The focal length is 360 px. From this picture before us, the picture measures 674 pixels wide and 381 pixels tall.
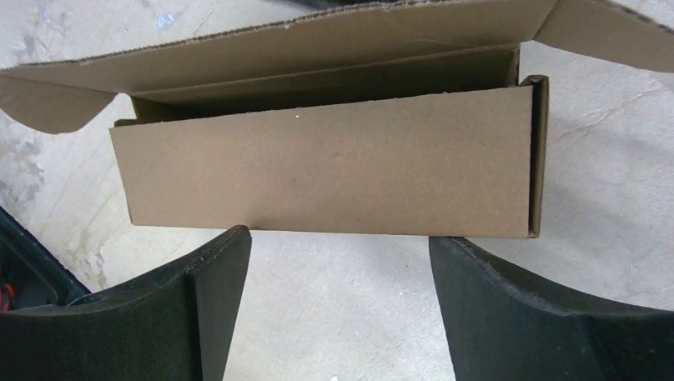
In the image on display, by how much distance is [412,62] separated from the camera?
0.411ft

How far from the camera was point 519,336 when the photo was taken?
0.074 m

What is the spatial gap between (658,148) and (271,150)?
0.186m

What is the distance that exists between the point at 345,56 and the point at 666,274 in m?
0.192

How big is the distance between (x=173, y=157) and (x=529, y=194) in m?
0.141

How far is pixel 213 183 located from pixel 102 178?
8.81 inches

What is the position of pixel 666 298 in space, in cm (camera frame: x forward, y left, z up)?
(17.6, -16.5, -5.4)

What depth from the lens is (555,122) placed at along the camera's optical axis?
189 millimetres

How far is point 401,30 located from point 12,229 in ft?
1.454

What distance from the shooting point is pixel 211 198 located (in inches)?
6.13

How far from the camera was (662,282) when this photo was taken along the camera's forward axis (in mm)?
176

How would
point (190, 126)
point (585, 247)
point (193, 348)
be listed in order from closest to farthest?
1. point (193, 348)
2. point (190, 126)
3. point (585, 247)

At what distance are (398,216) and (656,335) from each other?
3.39 inches

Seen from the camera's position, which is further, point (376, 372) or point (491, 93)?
point (376, 372)

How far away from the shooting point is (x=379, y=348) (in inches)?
9.21

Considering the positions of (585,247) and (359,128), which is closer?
(359,128)

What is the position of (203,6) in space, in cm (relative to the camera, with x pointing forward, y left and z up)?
(26.5, 9.7, 13.4)

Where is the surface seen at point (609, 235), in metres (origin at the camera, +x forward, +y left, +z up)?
(0.183, -0.141, -0.023)

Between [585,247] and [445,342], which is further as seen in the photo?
[445,342]

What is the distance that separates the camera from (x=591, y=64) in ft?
0.593

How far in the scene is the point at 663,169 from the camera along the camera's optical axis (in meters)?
0.173

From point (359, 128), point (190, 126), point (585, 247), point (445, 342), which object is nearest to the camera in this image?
point (359, 128)

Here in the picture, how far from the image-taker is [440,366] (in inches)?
8.65
